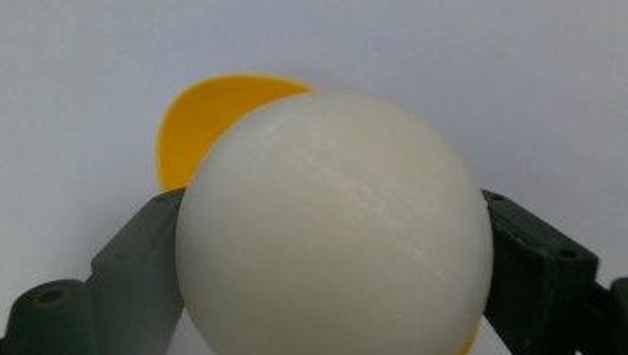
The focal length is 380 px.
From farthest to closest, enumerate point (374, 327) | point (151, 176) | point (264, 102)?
point (151, 176) → point (264, 102) → point (374, 327)

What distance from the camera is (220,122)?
0.522ft

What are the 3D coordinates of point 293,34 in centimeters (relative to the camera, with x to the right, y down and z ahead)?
(-1.2, -8.1, 21.8)

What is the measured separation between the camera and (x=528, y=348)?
7.4 cm

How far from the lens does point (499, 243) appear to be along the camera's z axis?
82 millimetres

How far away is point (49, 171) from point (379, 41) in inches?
7.60

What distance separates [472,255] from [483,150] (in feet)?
0.44

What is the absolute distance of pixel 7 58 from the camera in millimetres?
220

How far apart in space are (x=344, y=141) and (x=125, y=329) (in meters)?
0.05

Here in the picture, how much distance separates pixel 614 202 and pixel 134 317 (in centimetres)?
20.8

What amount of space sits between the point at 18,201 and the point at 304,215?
0.20 metres

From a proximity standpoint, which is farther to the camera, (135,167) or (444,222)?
(135,167)

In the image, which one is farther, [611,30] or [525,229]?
[611,30]

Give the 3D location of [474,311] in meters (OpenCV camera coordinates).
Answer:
(0.031, 0.026, 0.074)

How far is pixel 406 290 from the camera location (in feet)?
0.22

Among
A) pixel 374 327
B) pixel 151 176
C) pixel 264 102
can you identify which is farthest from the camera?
pixel 151 176

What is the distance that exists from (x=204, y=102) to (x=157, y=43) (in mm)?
94

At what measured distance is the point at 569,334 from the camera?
7.1 cm

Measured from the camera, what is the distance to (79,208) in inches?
7.46

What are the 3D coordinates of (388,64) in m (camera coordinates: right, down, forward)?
(0.040, -0.061, 0.210)

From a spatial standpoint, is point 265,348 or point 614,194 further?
point 614,194

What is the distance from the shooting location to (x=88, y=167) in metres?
0.20

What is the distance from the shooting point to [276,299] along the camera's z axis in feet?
0.22
